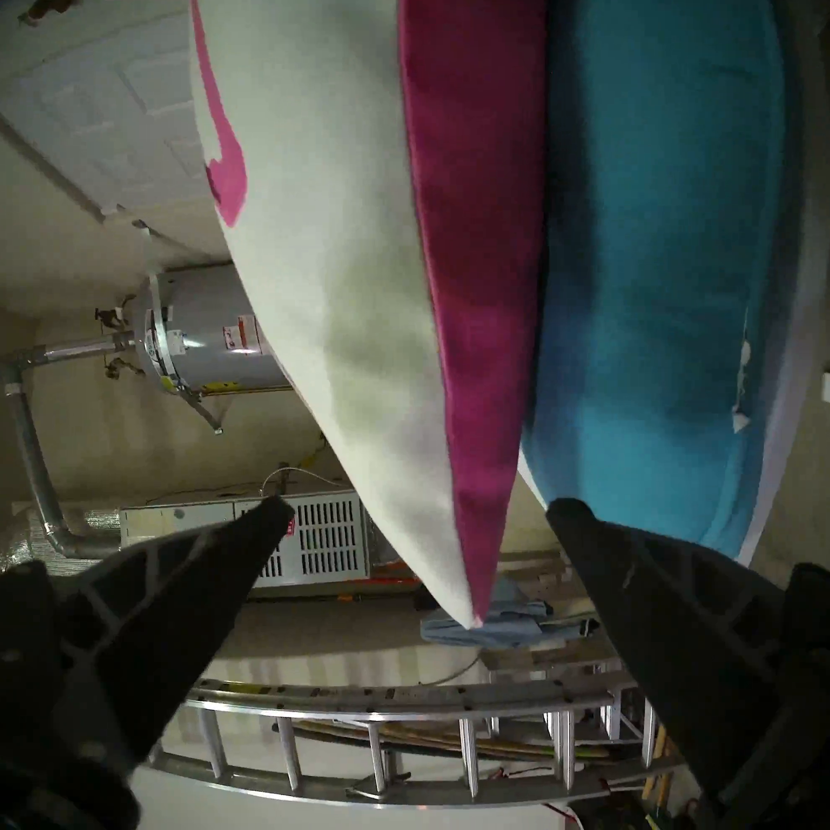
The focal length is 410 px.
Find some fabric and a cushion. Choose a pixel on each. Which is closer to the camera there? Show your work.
Fabric: pixel (644, 426), depth ≈ 14.4 cm
Cushion: pixel (372, 128), depth ≈ 11.0 cm
Comparison: 11.0 < 14.4
Closer to the camera: cushion
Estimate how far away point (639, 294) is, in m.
0.14
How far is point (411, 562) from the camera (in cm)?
16.0
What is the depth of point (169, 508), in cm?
156.4
